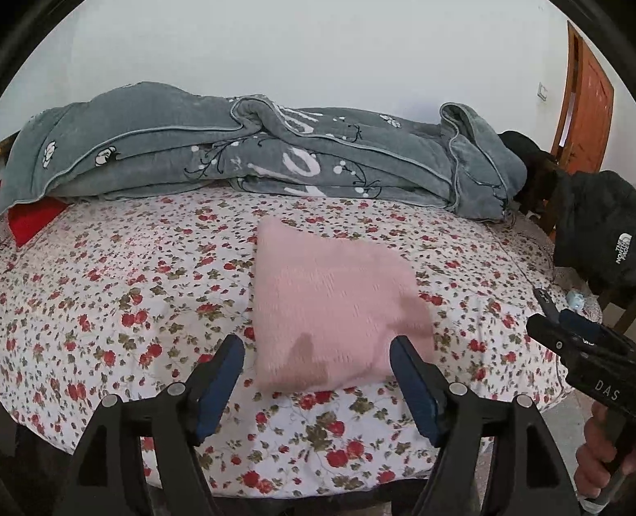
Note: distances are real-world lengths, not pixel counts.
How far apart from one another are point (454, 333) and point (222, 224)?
0.46 metres

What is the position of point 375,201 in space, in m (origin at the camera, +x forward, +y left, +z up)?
(0.633, -0.150, 0.148)

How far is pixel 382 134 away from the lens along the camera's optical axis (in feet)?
2.11

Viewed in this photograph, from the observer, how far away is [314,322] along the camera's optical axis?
236 millimetres

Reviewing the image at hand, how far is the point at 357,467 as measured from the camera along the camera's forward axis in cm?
19.1

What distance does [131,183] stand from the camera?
1.623 ft

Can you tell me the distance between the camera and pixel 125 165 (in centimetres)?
45.0

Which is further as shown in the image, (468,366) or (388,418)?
(468,366)

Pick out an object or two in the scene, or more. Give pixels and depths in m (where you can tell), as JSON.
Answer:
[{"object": "pink fuzzy garment", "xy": [329, 300], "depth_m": 0.260}, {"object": "grey blanket", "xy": [239, 154], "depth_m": 0.531}, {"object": "black jacket", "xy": [597, 235]}, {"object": "flowered bedsheet", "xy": [116, 285], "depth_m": 0.294}]

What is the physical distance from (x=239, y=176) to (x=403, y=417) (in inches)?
23.74

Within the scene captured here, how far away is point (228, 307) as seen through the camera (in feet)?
0.98

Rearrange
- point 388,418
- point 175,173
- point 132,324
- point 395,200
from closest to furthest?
point 388,418 < point 132,324 < point 175,173 < point 395,200

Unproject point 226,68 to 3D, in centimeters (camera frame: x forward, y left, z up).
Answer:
(64.1, 31.2, 66.4)

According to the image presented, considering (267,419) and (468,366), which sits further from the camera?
(468,366)

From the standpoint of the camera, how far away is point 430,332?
0.24m

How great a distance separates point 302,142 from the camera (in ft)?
1.90

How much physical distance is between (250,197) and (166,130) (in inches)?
10.94

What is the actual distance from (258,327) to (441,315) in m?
0.25
